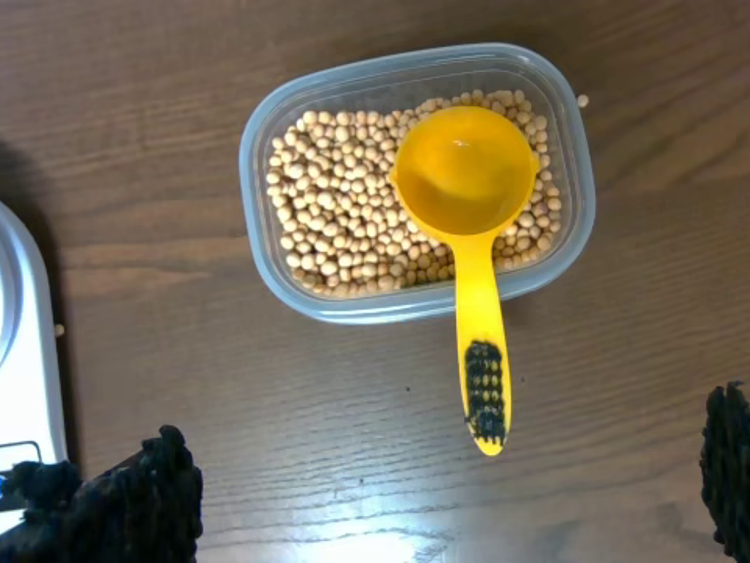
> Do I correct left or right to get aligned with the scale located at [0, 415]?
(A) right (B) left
(B) left
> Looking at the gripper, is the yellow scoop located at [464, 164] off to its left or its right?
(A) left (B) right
(B) right
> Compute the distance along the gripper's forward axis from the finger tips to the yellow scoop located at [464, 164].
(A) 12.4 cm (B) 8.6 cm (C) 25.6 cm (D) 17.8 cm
(D) 17.8 cm
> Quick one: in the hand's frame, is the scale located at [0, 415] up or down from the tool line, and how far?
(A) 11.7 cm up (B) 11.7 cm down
(B) 11.7 cm down
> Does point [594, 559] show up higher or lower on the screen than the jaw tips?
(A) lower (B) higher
(A) lower
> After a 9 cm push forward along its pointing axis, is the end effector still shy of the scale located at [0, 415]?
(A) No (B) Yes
(B) Yes
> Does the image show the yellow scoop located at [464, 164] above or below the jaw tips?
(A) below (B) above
(B) above
